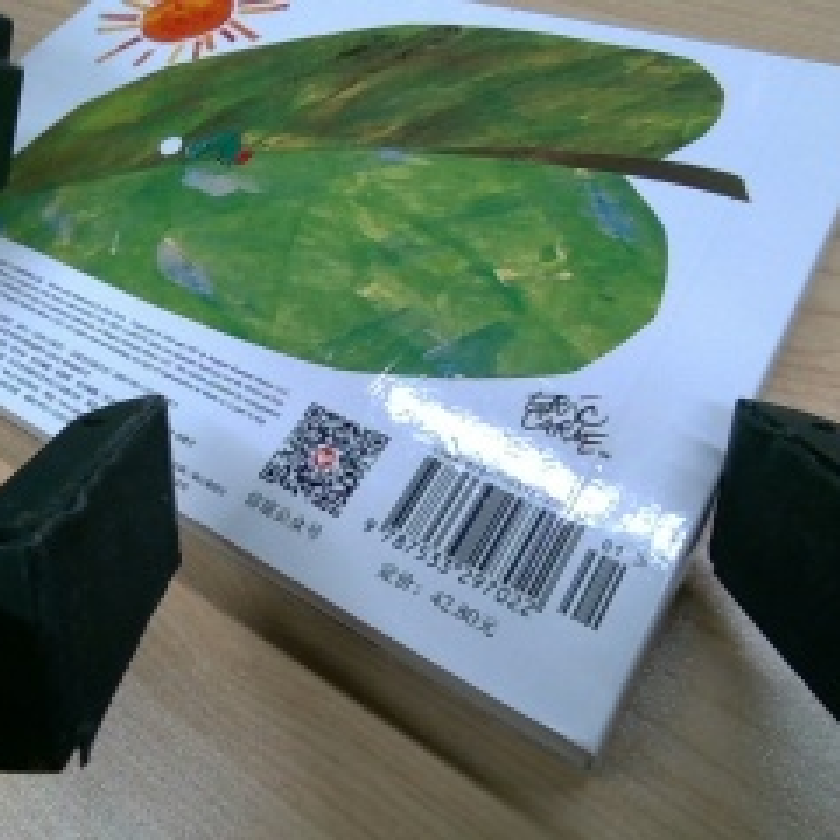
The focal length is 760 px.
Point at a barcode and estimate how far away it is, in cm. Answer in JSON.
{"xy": [460, 516], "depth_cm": 9.4}
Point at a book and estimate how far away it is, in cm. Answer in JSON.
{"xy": [425, 232], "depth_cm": 12.4}
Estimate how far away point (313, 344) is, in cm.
11.3
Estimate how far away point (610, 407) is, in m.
0.098
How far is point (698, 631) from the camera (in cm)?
10.6
